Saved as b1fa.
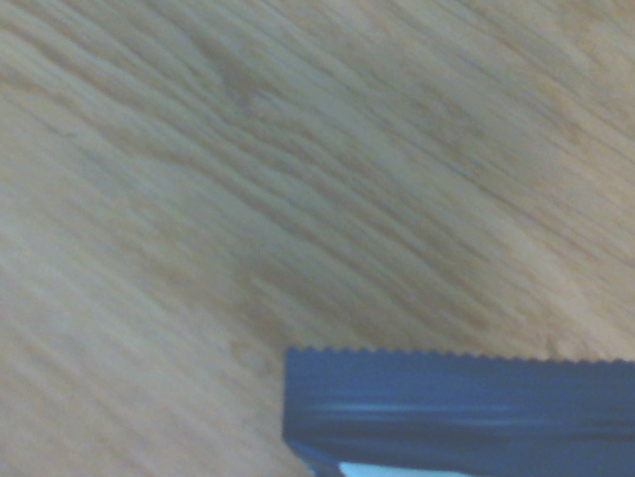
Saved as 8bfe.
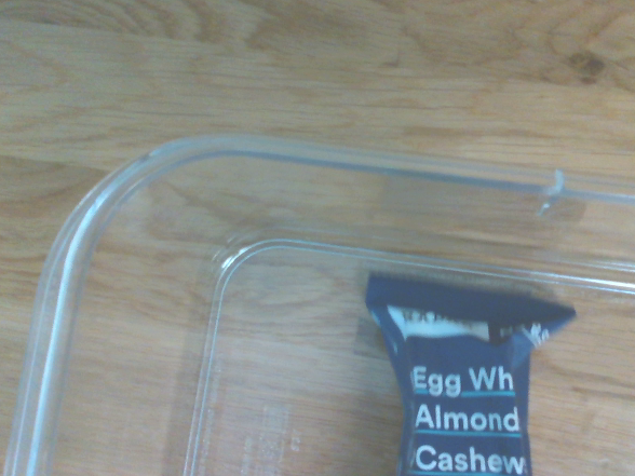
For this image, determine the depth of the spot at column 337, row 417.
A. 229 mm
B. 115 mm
A
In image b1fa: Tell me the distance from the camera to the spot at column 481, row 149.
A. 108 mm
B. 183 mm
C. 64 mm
B
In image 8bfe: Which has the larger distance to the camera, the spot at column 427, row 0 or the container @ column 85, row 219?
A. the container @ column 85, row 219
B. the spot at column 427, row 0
B
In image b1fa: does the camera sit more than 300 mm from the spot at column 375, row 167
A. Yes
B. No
B
